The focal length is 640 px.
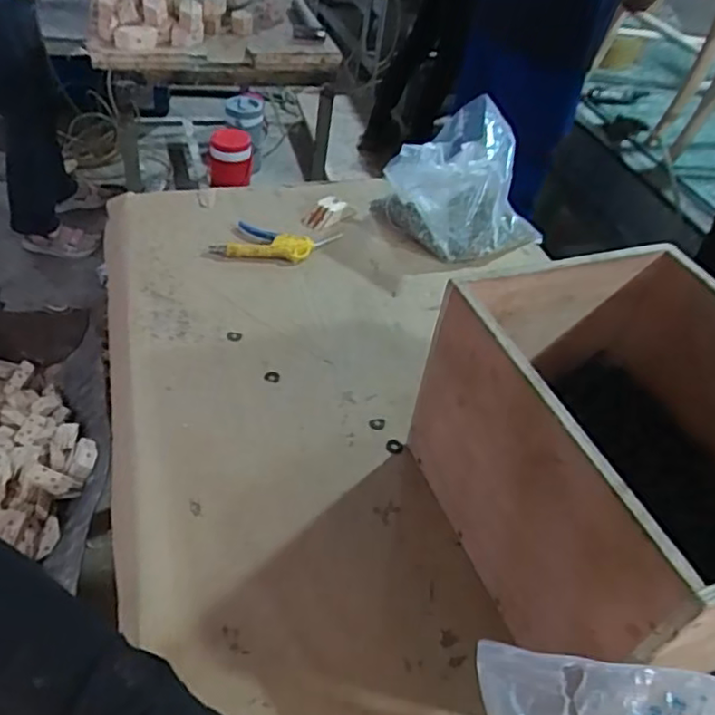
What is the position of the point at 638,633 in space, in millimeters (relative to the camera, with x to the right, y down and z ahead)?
(185, 182, 424)

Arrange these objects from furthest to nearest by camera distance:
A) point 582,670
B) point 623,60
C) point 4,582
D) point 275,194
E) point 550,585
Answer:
point 623,60 > point 275,194 > point 550,585 > point 582,670 > point 4,582

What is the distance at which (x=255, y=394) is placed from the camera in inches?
30.19

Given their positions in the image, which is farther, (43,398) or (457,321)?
(43,398)

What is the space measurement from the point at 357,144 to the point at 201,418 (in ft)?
7.199

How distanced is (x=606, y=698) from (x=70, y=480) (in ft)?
4.144

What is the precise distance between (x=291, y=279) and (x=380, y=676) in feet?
1.839

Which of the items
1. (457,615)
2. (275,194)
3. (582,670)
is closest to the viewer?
(582,670)

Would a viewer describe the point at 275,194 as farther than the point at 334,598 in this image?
Yes

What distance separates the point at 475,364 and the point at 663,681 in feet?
0.859

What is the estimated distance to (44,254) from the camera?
2.182m

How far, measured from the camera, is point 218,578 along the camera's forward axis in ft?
1.932

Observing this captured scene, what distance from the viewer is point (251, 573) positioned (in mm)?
595

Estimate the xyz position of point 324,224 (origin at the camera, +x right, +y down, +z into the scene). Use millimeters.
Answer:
(-53, -214, 1026)

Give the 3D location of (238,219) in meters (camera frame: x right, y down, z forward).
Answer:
(-0.192, -0.222, 1.027)

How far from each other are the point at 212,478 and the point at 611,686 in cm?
41.1

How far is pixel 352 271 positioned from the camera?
957 mm

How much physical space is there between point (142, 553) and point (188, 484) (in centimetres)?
8.2

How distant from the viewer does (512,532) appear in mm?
557

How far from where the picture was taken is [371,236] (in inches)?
40.40

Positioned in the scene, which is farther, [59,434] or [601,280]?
[59,434]

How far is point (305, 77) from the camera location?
1.636 m

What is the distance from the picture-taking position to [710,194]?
1561mm
